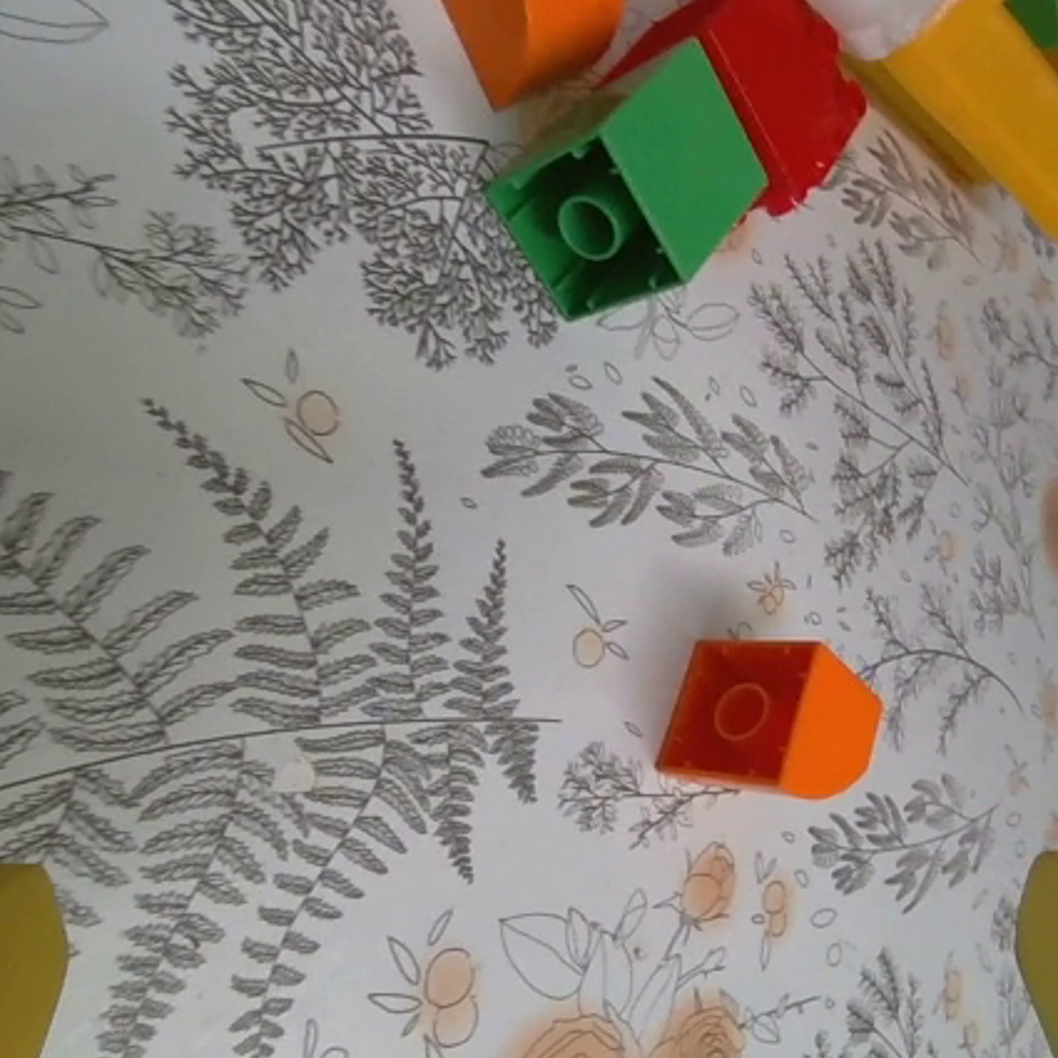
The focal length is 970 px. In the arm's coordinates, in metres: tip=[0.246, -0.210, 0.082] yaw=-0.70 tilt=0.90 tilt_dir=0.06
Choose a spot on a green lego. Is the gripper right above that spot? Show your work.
Green lego: at (631, 190)
Going straight down, the gripper lands at: (224, 820)
Offset right in the picture ≈ 0.055 m
Offset up in the picture ≈ 0.104 m
Picture right, in the arm's axes = (cos(yaw), sin(yaw)) = (cos(-0.70), sin(-0.70)) = (0.765, -0.644)
Picture up, in the arm's axes = (-sin(yaw), cos(yaw)) = (0.644, 0.765)
Move = offset right · picture right + offset up · picture up = 0.055 · (0.765, -0.644) + 0.104 · (0.644, 0.765) = (0.109, 0.044) m
Goal = tip + move = (0.246, -0.210) + (0.109, 0.044) = (0.355, -0.166) m
Length of the move = √(0.109² + 0.044²) = 0.118 m
Lined up (within 0.02 m)? 0.118 ≥ 0.02, so no
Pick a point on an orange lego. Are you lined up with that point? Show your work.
Orange lego: at (770, 713)
Going straight down, the gripper lands at: (224, 820)
Offset right in the picture ≈ 0.103 m
Offset up in the picture ≈ 0.012 m
Picture right, in the arm's axes = (cos(yaw), sin(yaw)) = (cos(-0.70), sin(-0.70)) = (0.765, -0.644)
Picture up, in the arm's axes = (-sin(yaw), cos(yaw)) = (0.644, 0.765)
Move = offset right · picture right + offset up · picture up = 0.103 · (0.765, -0.644) + 0.012 · (0.644, 0.765) = (0.087, -0.057) m
Goal = tip + move = (0.246, -0.210) + (0.087, -0.057) = (0.333, -0.267) m
Length of the move = √(0.087² + (-0.057)²) = 0.104 m
Lined up (within 0.02 m)? 0.104 ≥ 0.02, so no
